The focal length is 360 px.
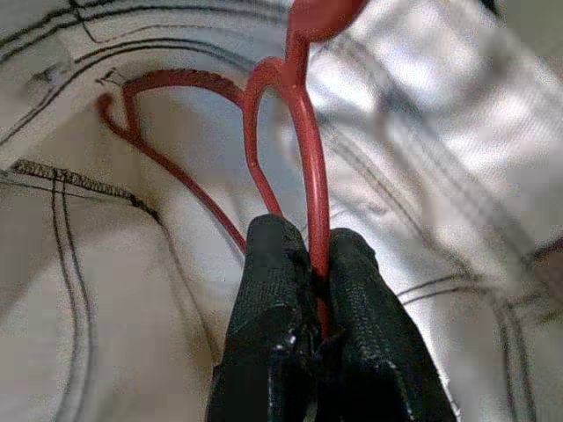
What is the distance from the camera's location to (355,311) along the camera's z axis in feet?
0.212

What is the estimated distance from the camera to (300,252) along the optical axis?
75 millimetres

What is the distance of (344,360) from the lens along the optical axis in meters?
0.060

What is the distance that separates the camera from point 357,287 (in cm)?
6.9

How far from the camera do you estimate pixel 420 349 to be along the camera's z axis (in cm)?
6.1

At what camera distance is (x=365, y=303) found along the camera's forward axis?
0.066 meters

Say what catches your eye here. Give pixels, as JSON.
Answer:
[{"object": "red hanger", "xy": [318, 190]}]
